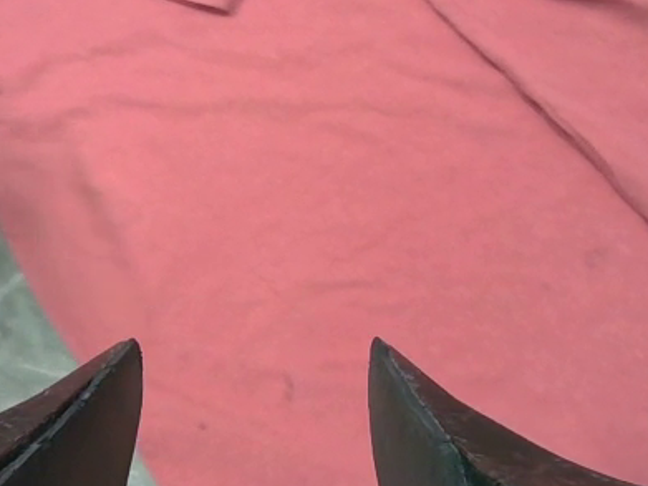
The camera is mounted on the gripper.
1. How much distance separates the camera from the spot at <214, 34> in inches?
about 16.5 inches
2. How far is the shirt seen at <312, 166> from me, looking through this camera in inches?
about 15.2 inches
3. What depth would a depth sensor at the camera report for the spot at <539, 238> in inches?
about 14.1 inches
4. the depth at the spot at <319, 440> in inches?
about 13.6 inches
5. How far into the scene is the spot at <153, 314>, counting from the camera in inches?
about 14.9 inches
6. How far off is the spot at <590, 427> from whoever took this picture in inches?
about 13.0 inches
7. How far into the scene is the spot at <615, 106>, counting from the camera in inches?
about 14.5 inches
